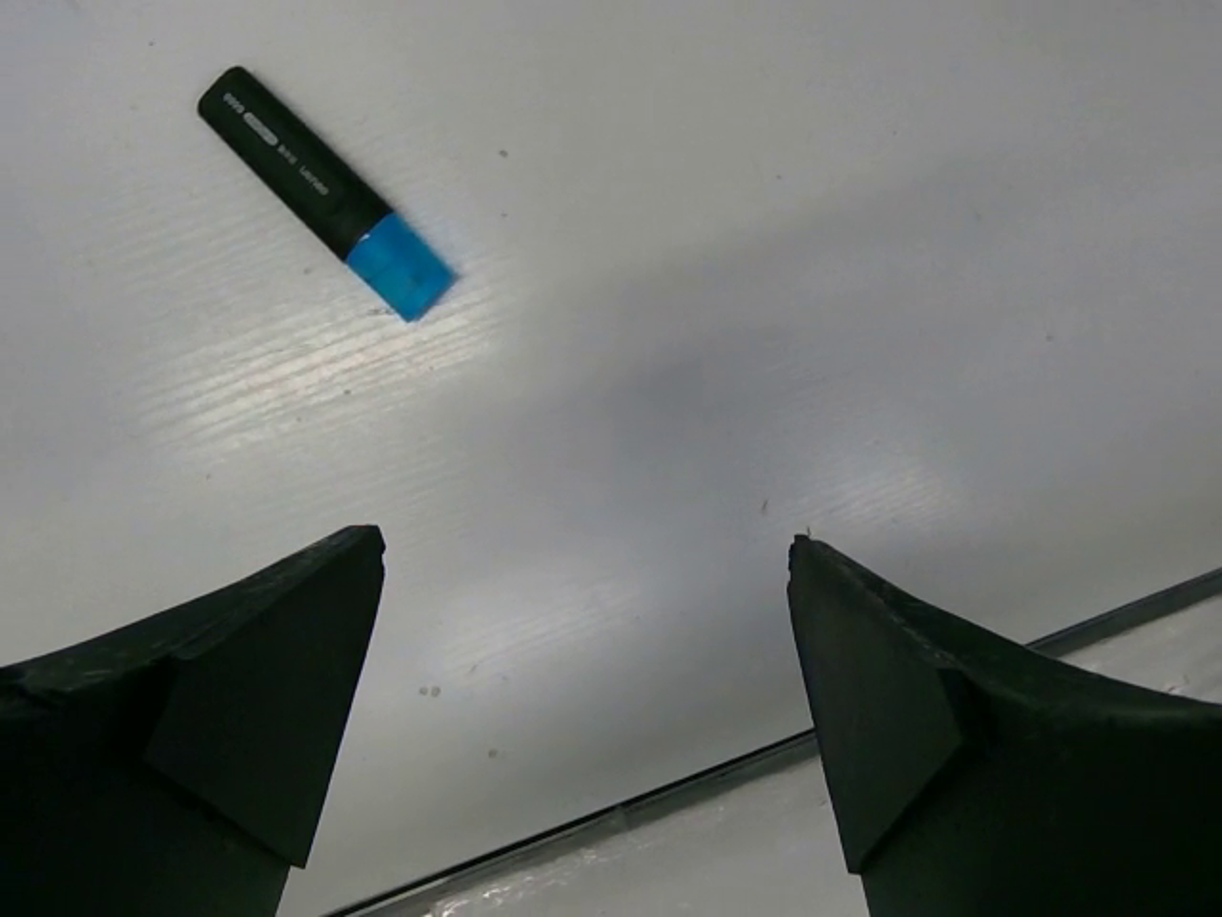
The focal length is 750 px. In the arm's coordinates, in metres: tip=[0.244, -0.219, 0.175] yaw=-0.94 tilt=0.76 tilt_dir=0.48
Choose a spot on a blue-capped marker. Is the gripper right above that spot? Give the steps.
Blue-capped marker: at (287, 153)
Spot straight below the gripper: (542, 454)
Gap right in the image ~ -0.090 m
Gap up in the image ~ 0.110 m
Image right, in the arm's axes = (cos(yaw), sin(yaw)) = (cos(-0.94), sin(-0.94)) = (0.590, -0.808)
Image up, in the arm's axes = (-sin(yaw), cos(yaw)) = (0.808, 0.590)
Move = gap right * image right + gap up * image up = -0.090 * (0.590, -0.808) + 0.110 * (0.808, 0.590) = (0.036, 0.138) m
Target = tip + move = (0.244, -0.219) + (0.036, 0.138) = (0.280, -0.081) m
Distance to move = sqrt(0.036**2 + 0.138**2) = 0.143 m
Lined up (within 0.02 m)? 0.143 >= 0.02, so no
